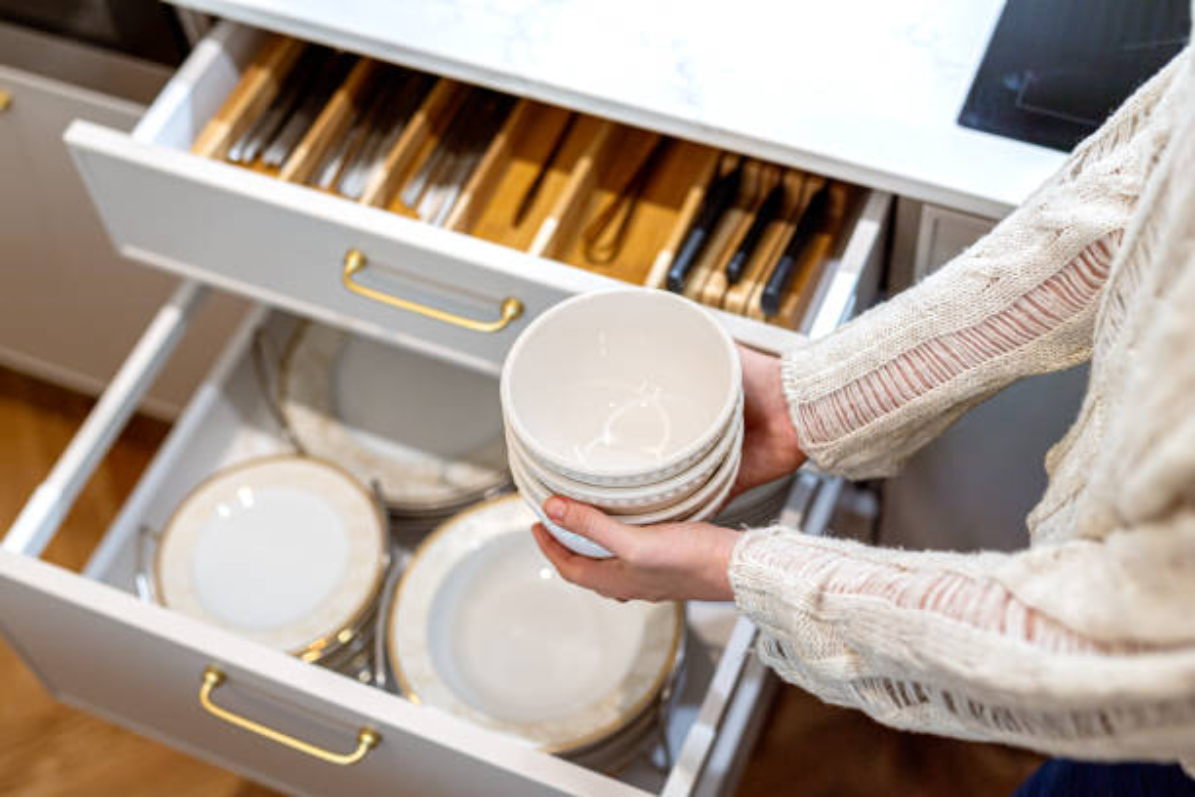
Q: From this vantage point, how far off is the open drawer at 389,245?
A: about 159 cm
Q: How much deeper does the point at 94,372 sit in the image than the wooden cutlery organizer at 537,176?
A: about 62 cm
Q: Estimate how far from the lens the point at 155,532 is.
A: about 191 cm
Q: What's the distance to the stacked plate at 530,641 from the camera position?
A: about 184 cm
